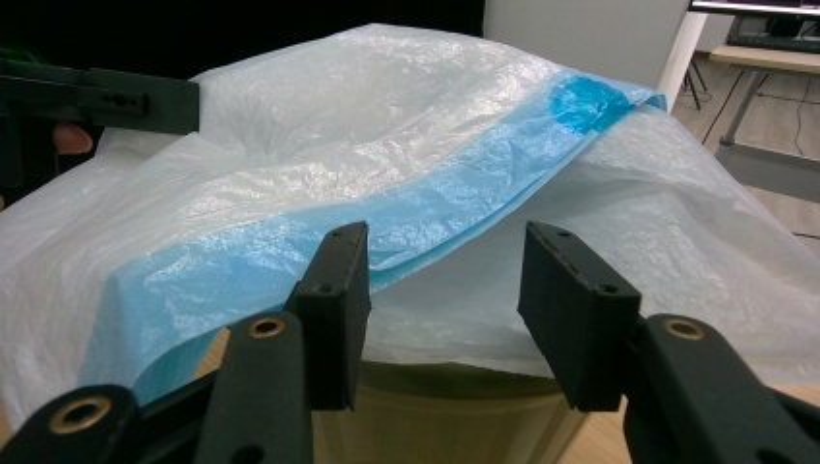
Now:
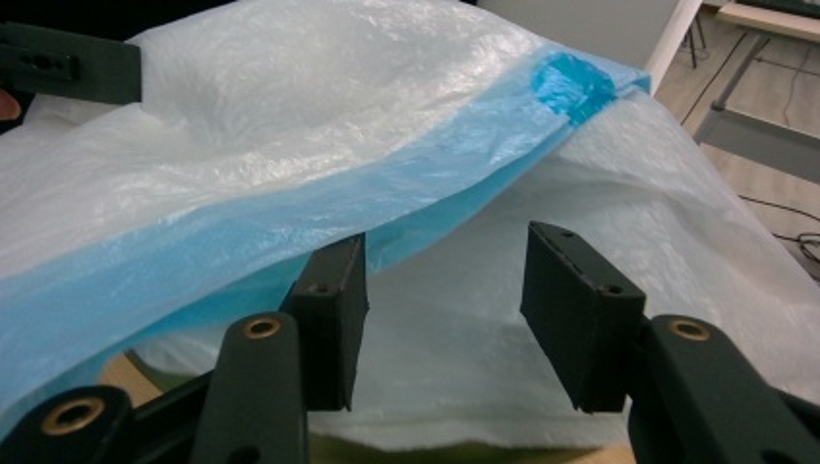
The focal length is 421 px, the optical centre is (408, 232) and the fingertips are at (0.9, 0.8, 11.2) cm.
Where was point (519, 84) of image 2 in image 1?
[539, 106]
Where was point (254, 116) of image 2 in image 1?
[306, 140]
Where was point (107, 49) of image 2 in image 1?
[172, 87]
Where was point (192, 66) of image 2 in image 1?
[250, 100]
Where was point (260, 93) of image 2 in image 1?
[311, 121]
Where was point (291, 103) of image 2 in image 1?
[338, 128]
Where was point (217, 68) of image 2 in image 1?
[273, 101]
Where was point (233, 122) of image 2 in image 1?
[287, 145]
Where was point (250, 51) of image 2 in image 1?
[302, 86]
